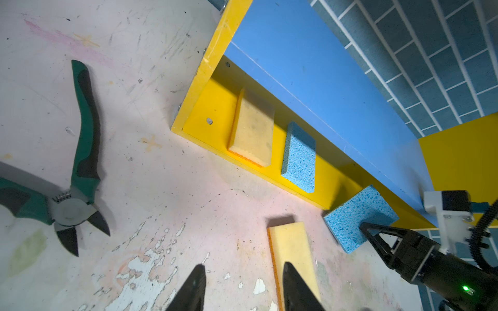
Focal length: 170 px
| the light blue sponge @ column 298, row 159 forward separation from the jaw tips along the gripper's axis | 24.1 cm. |
| the light blue sponge @ column 298, row 159 lateral offset from the fingertips | 11.1 cm to the right. |
